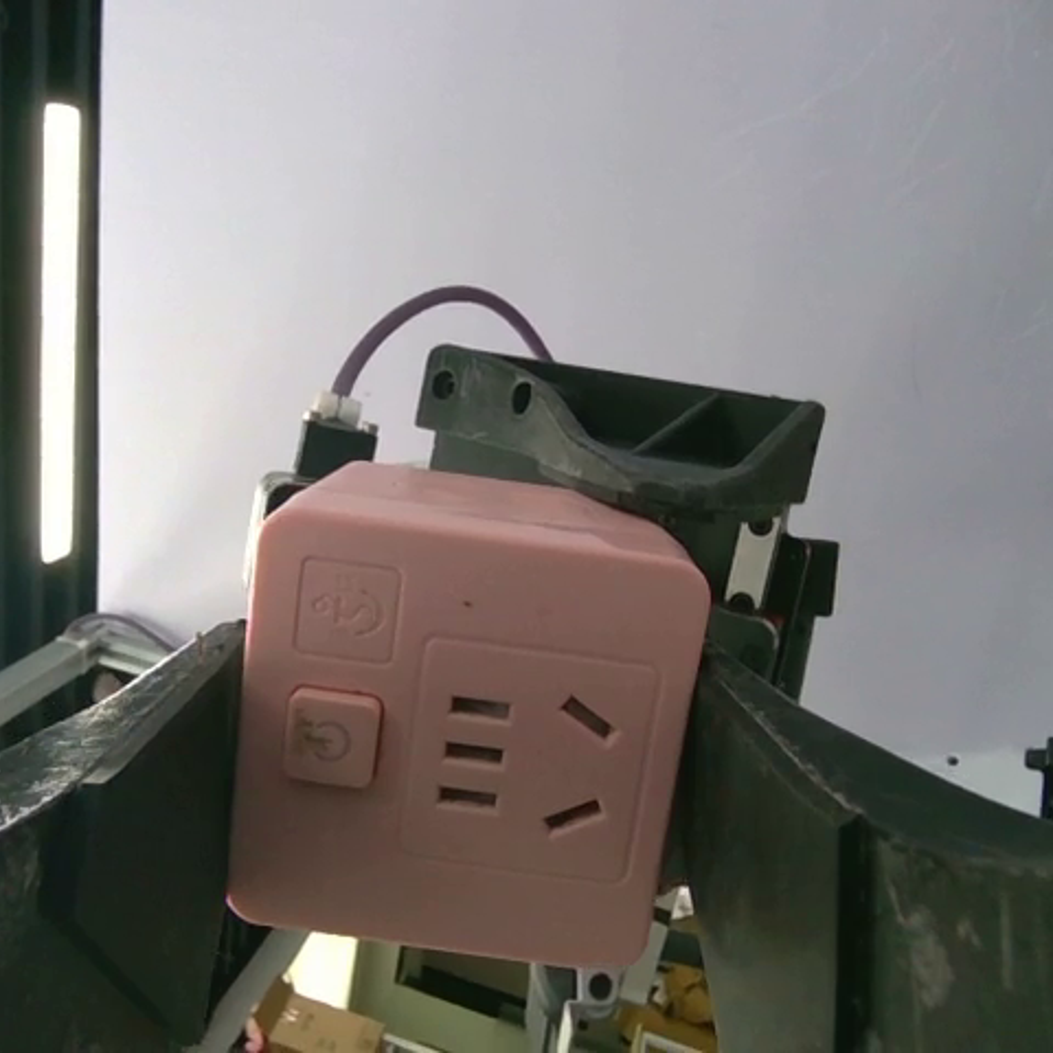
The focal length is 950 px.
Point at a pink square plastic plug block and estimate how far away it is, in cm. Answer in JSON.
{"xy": [474, 630], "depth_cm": 11.6}
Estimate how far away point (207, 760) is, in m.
0.12
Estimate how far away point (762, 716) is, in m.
0.10
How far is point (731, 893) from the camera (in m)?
0.11
